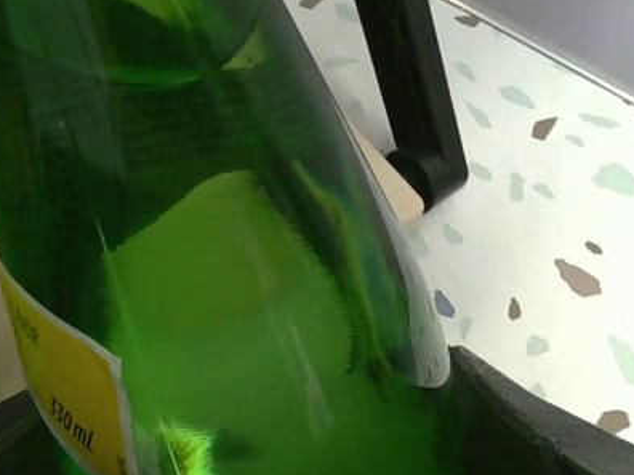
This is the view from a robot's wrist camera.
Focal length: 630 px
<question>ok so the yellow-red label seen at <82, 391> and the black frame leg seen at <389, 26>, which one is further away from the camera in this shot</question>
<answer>The black frame leg, by depth.</answer>
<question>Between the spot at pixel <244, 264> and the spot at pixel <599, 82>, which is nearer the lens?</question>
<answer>The nearer one is the spot at pixel <244, 264>.</answer>
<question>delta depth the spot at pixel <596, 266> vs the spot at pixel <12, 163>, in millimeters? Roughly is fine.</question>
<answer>Depth difference is 179 mm.</answer>
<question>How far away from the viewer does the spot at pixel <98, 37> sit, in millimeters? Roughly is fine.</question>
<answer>67 mm or so.</answer>
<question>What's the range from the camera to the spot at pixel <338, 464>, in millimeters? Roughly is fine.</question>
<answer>85 mm or so.</answer>
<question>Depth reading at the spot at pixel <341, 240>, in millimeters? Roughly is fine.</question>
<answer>About 84 mm.</answer>
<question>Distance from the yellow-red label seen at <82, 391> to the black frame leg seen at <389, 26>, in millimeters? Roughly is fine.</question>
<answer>Just about 173 mm.</answer>
